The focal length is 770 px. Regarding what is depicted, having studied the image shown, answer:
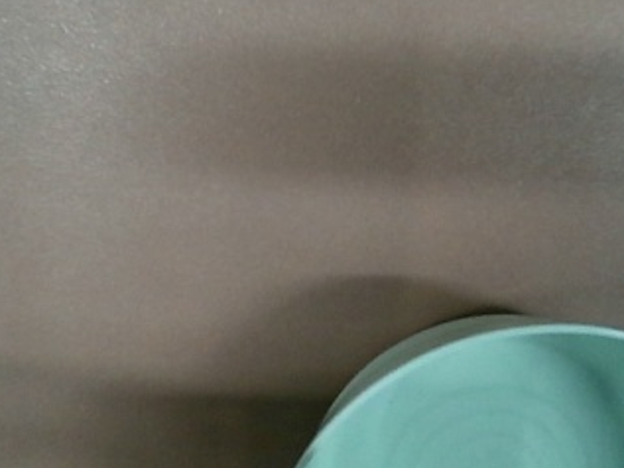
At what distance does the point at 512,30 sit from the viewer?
18.5 cm

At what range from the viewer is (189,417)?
0.200 m

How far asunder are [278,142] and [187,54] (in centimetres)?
3.0

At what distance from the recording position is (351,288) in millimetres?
195

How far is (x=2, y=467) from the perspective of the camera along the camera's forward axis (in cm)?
20.1

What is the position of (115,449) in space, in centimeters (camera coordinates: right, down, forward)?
(-5.3, 5.8, 20.1)

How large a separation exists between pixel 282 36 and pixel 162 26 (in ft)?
0.093

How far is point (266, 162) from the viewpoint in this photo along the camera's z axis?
0.189 m

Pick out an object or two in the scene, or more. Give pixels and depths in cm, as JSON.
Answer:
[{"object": "bowl", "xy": [599, 457], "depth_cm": 20.5}]

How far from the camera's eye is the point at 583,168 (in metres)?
0.192

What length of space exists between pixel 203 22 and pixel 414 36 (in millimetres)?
50

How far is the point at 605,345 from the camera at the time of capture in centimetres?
18.9

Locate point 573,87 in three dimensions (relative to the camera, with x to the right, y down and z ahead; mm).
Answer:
(64, -36, 188)

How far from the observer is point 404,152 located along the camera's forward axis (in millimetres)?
189
